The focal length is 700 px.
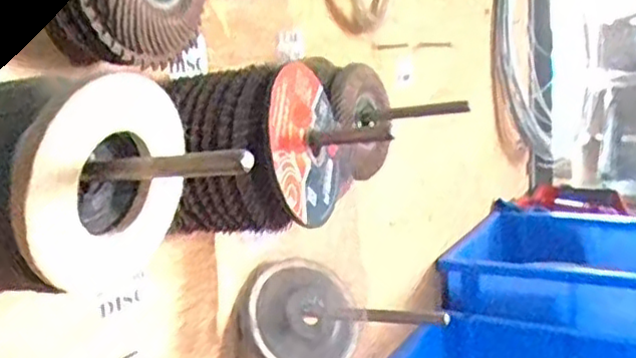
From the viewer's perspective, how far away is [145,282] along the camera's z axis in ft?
1.44

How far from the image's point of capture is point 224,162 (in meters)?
0.27

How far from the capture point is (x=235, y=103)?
395mm

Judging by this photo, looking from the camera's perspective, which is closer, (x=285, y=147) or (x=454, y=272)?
(x=285, y=147)

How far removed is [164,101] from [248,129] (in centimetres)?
7.0

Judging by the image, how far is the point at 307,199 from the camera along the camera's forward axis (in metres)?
0.41

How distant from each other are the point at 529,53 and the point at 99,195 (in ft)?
3.28

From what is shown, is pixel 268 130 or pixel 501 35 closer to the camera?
pixel 268 130

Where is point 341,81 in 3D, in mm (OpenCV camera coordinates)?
(18, -74, 531)

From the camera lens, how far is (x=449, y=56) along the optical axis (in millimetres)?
895

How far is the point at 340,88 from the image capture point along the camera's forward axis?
531mm

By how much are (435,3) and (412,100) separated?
5.23 inches

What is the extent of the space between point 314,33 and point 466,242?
22.42 inches

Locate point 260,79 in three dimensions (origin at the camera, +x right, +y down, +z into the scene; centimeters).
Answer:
(-3.3, -5.7, 39.7)

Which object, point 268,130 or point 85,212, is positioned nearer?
point 85,212

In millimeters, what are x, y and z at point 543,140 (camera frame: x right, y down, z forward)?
(397, -67, 1227)

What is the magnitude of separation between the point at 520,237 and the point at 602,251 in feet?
0.41

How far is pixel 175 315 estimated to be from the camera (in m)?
0.47

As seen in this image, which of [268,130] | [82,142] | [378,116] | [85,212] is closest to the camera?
[82,142]

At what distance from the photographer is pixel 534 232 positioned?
1113 millimetres

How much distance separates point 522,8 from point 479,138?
26.7cm

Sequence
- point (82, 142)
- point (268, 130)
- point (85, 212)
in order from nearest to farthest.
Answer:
1. point (82, 142)
2. point (85, 212)
3. point (268, 130)

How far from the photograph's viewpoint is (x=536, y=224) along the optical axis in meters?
1.12
